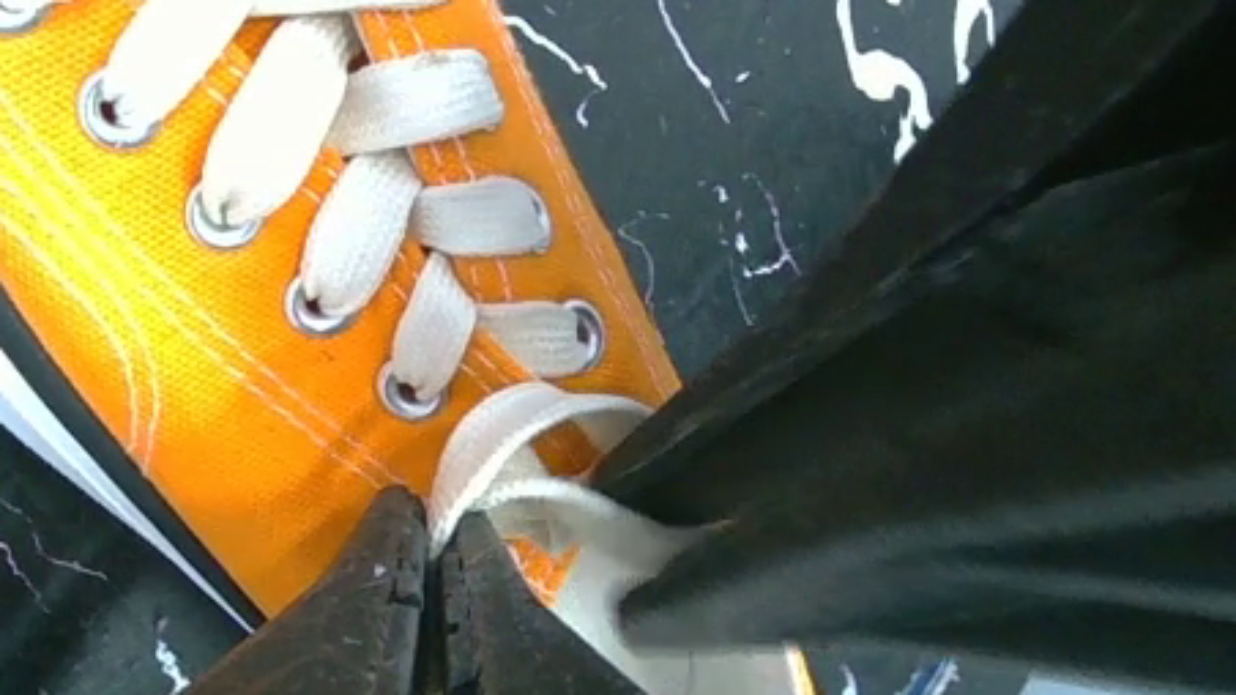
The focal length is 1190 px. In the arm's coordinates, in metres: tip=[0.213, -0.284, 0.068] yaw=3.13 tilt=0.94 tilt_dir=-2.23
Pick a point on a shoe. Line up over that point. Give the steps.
Shoe: at (97, 17)
Where the gripper would land: (372, 498)
Gap right in the picture ≈ -0.036 m
Gap up in the picture ≈ 0.059 m
Picture right, in the arm's axes = (cos(yaw), sin(yaw)) = (cos(3.13), sin(3.13)) = (-1.000, 0.012)
Picture up, in the arm's axes = (-sin(yaw), cos(yaw)) = (-0.012, -1.000)
Move = gap right × picture right + gap up × picture up = -0.036 × (-1.000, 0.012) + 0.059 × (-0.012, -1.000) = (0.035, -0.059) m
New position = tip + move = (0.213, -0.284) + (0.035, -0.059) = (0.248, -0.343) m
Length of the move = √(0.035² + (-0.059)²) = 0.069 m
Lined up already (within 0.02 m)? 0.069 ≥ 0.02, so no
